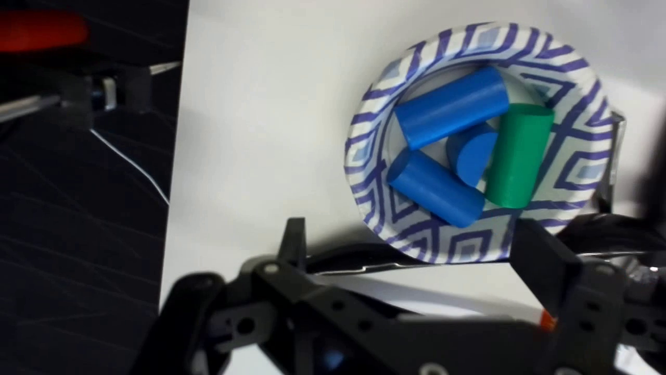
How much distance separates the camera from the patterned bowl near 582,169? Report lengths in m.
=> Approx. 0.229 meters.
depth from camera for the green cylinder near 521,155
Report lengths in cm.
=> Approx. 23.3 centimeters.
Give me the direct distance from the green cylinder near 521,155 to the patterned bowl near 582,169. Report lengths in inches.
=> Approx. 1.4 inches.
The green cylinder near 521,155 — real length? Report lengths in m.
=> Approx. 0.065 meters.
